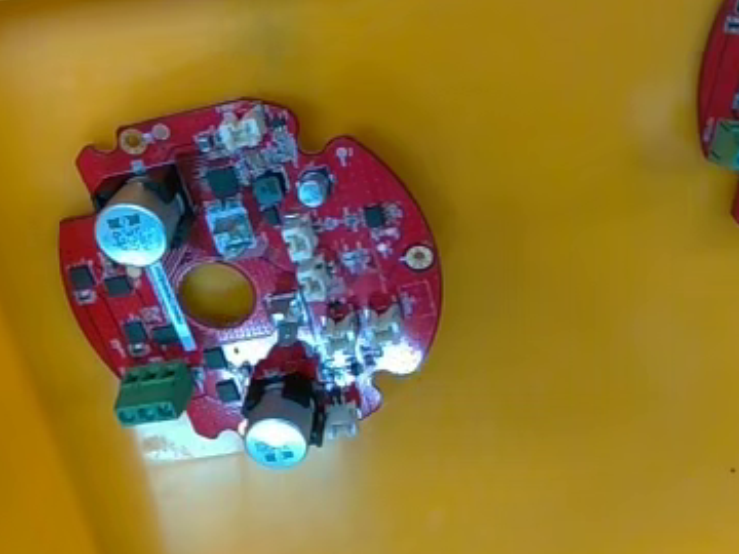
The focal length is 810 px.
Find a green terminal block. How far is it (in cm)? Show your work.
Position in the image: (157, 392)
Opposite edges: (117, 398), (192, 387)
Apparent span = √((192 − 117)² + (398 − 387)²) = 76 px
Actual span ≈ 1.8 cm
Distance from the camera = focal length × actual span / apparent span = 810 × 1.8 / 76 = 19.2 cm
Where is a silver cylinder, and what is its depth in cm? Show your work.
Position in the image: (136, 222)
Opposite edges: (118, 261), (153, 189)
Apparent span = √((153 − 118)² + (261 − 189)²) = 80 px
Actual span ≈ 1.7 cm
Distance from the camera = focal length × actual span / apparent span = 810 × 1.7 / 80 = 17.2 cm
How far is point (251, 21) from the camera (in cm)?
17.6
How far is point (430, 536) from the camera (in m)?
0.249
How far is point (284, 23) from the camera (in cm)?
17.7
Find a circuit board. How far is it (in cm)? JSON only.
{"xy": [337, 269], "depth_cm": 18.9}
